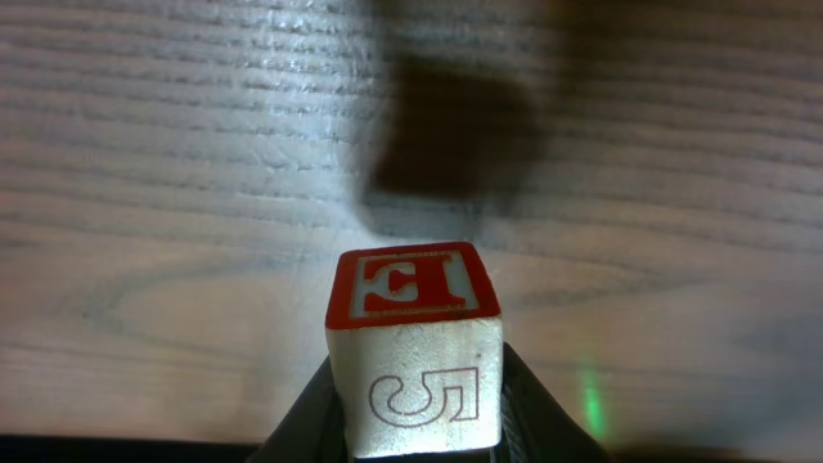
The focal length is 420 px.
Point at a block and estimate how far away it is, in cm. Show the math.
Location: (413, 315)
Edge pixels: (331, 357), (502, 342)
Size in pixels = √((502 − 331)² + (357 − 342)²) = 172 px
Actual size ≈ 3.0 cm
Distance from the camera = focal length × actual size / size in pixels = 420 × 3.0 / 172 = 7.3 cm
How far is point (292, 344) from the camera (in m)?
0.155
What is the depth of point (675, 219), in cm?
10.1
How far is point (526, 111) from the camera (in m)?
0.080
